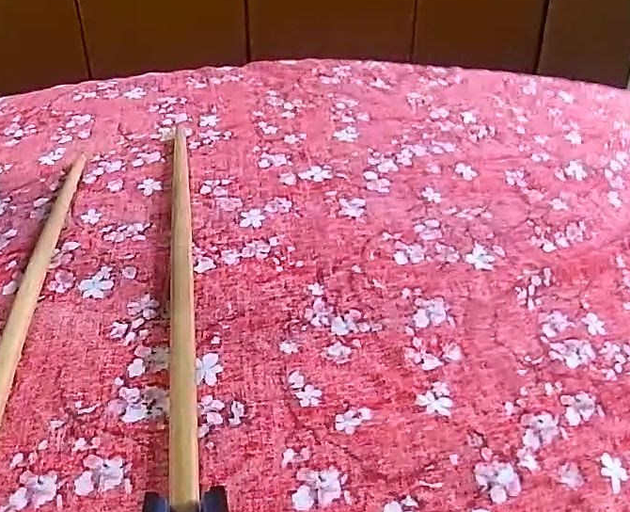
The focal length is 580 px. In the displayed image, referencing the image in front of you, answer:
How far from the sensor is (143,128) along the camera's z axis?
25.6cm

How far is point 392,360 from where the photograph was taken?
163 millimetres

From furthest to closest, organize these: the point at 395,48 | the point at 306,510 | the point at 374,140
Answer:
the point at 395,48
the point at 374,140
the point at 306,510

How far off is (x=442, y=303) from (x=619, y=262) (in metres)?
0.092

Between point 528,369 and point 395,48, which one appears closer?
point 528,369

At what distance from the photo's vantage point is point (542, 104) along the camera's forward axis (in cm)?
32.7

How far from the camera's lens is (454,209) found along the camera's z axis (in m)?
0.227

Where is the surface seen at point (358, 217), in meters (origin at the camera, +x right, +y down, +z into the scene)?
(0.016, -0.014, 0.215)

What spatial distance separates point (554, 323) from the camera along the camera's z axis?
183 mm

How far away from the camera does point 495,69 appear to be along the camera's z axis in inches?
59.93

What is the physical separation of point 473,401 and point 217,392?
7.0 centimetres

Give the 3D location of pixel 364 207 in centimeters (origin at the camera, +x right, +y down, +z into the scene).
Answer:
(1.9, -1.9, 22.0)

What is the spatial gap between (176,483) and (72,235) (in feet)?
0.360

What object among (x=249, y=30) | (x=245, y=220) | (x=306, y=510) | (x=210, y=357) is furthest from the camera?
(x=249, y=30)

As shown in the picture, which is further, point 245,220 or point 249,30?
point 249,30

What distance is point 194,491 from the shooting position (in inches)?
4.76

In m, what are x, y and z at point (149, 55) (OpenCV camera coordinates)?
(-0.369, -0.494, 1.303)

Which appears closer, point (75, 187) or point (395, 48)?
point (75, 187)

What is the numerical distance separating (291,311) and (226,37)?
50.61 inches

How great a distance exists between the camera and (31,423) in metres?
0.134

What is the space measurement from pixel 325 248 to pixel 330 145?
0.235 ft

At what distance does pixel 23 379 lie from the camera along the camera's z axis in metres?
0.145

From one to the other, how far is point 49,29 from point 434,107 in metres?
1.197
